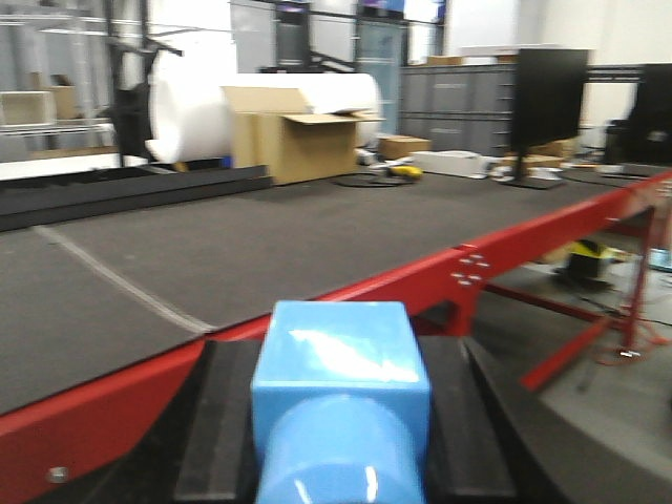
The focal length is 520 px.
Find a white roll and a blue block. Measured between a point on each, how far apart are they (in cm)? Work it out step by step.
White roll: at (190, 114), depth ≈ 190.9 cm
Blue block: at (341, 391), depth ≈ 9.2 cm
Offset in the image plane ≈ 70.7 cm
Depth offset = 190.9 - 9.2 = 181.7 cm
Straight-line distance = sqrt(offset in the image plane^2 + depth offset^2) = sqrt(70.7^2 + 181.7^2) = 195.0 cm
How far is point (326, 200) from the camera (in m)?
1.60
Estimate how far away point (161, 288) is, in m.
0.95
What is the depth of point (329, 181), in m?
1.90
